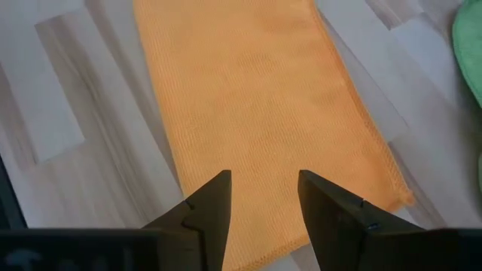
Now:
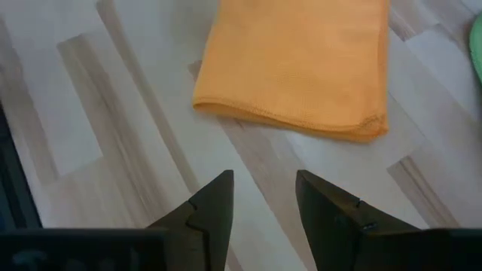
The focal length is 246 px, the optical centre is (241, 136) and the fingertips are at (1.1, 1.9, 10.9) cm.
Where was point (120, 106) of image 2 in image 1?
[102, 89]
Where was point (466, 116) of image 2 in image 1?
[449, 107]
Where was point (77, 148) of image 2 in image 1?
[57, 132]
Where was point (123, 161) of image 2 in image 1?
[107, 147]
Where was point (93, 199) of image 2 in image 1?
[75, 185]
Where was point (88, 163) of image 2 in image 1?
[70, 148]
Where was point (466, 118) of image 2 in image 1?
[449, 110]
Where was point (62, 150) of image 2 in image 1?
[41, 133]
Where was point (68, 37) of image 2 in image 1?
[47, 17]
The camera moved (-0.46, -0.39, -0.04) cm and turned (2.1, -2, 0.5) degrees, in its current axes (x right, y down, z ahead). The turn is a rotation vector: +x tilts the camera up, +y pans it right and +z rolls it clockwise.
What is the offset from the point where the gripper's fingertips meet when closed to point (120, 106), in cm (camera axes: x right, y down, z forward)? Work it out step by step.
Match in image 1: (102, 89)
Lens distortion: small
With the camera's turn undone = (102, 89) rotated by (-2.1, 2, -0.5) degrees = (114, 100)
Disparity in x = 114 − 120 = -6 px, too small to triangulate
Estimated depth ≈ 19.3 cm
Right of the camera = (x − centre x) × depth / focal length = (120 − 241) × 19.3 / 246 = -9.5 cm
Down from the camera = (y − centre y) × depth / focal length = (106 − 136) × 19.3 / 246 = -2.4 cm
Offset = (right, down, depth) − fingertips = (-9.5, -2.4, 19.3) − (1.1, 1.9, 10.9) = (-10.6, -4.3, 8.4) cm
Would the fingertips close on that exact spot? no
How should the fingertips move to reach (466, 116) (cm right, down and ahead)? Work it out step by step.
Match in image 1: (449, 107)
Lens distortion: small
With the camera's turn undone = (449, 107) rotated by (-2.1, 2, -0.5) degrees = (463, 113)
Disparity in x = 463 − 466 = -3 px, too small to triangulate
Estimated depth ≈ 19.4 cm
Right of the camera ≈ 18.0 cm
Down from the camera ≈ -1.6 cm
Offset = (right, down, depth) − fingertips = (18.0, -1.6, 19.4) − (1.1, 1.9, 10.9) = (16.9, -3.5, 8.5) cm
Would the fingertips close on that exact spot? no
